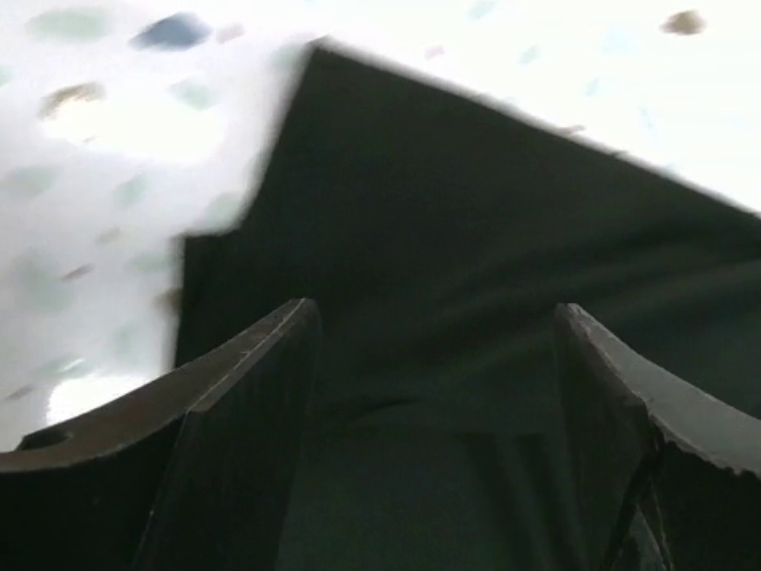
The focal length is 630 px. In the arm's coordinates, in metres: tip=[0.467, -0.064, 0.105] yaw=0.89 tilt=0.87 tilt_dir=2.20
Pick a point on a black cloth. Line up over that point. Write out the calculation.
Black cloth: at (436, 221)
Spot straight below the gripper: (374, 275)
Offset right in the picture ≈ 0.023 m
Offset up in the picture ≈ 0.020 m
Picture right, in the arm's axes = (cos(yaw), sin(yaw)) = (cos(0.89), sin(0.89)) = (0.629, 0.777)
Picture up, in the arm's axes = (-sin(yaw), cos(yaw)) = (-0.777, 0.629)
Move = offset right × picture right + offset up × picture up = 0.023 × (0.629, 0.777) + 0.020 × (-0.777, 0.629) = (-0.001, 0.030) m
New position = tip + move = (0.467, -0.064) + (-0.001, 0.030) = (0.466, -0.034) m
Distance to move = √((-0.001)² + 0.030²) = 0.030 m
Lined up before moving (within 0.02 m)? 0.030 ≥ 0.02, so no
